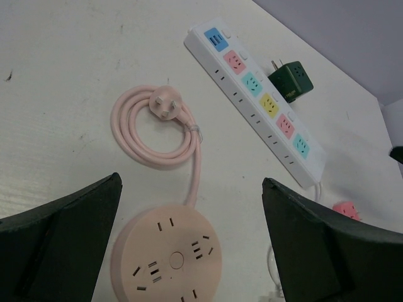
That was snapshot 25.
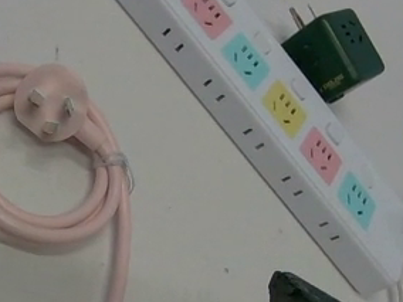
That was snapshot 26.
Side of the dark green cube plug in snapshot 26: right.
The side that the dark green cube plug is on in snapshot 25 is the right.
